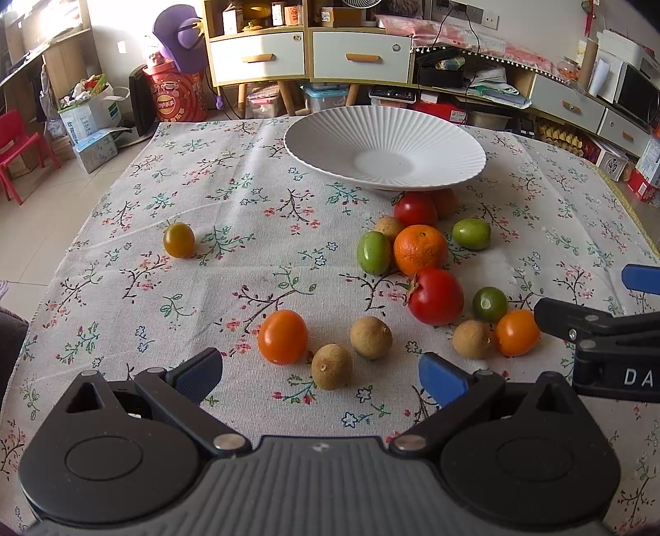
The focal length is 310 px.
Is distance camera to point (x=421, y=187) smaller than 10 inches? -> Yep.
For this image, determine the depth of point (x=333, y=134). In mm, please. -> Looks like 325 millimetres.
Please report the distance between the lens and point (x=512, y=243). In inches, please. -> About 9.8 inches.
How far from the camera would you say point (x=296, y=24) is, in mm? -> I'd estimate 854 millimetres.
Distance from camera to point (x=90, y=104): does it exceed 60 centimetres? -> Yep.
